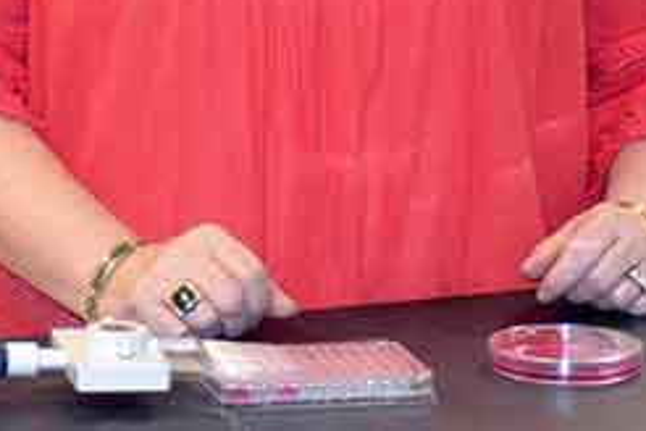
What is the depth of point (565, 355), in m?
3.005
